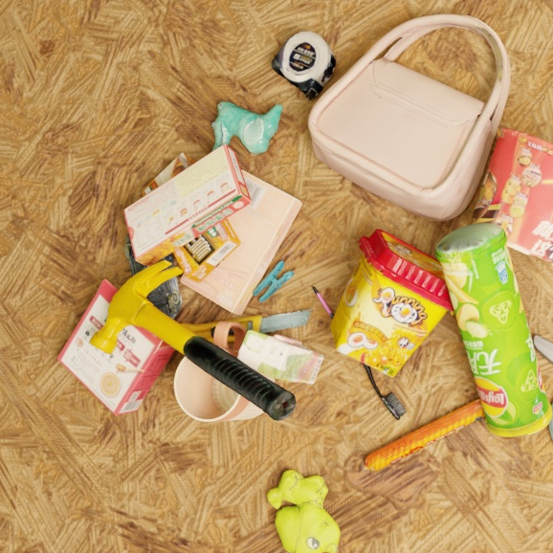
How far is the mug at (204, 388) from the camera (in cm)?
100.8
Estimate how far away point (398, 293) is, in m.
0.90
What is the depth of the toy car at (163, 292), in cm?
108.6
